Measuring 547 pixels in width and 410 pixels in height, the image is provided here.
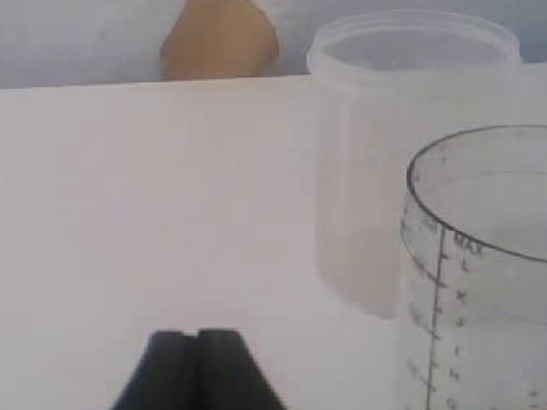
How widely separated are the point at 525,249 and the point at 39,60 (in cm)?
48.6

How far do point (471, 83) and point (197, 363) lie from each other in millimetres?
260

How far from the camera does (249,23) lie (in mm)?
662

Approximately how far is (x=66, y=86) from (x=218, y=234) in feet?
0.828

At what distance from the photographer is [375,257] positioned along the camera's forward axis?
1.245ft

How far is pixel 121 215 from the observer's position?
46.2 centimetres

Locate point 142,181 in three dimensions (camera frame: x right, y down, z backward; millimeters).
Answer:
(-82, -15, -496)

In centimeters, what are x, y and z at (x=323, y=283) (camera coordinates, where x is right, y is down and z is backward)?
(2.5, 4.0, -41.3)

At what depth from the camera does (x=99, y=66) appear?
664mm

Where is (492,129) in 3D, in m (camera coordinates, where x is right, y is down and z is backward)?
(0.072, -0.025, -0.275)

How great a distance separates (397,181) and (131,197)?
7.43 inches

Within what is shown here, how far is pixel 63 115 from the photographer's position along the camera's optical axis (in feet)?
1.897

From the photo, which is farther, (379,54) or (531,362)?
(379,54)

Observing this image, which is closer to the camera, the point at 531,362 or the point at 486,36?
the point at 531,362

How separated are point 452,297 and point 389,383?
0.131 metres

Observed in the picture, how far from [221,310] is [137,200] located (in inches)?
4.59

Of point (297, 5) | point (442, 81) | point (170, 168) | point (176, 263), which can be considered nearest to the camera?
point (442, 81)

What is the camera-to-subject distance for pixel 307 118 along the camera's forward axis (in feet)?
1.919

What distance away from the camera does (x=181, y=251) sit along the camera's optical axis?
17.01 inches

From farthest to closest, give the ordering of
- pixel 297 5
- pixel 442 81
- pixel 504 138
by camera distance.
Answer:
pixel 297 5
pixel 442 81
pixel 504 138

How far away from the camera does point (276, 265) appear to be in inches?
16.67

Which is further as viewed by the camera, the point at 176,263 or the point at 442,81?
the point at 176,263

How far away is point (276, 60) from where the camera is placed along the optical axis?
0.679m
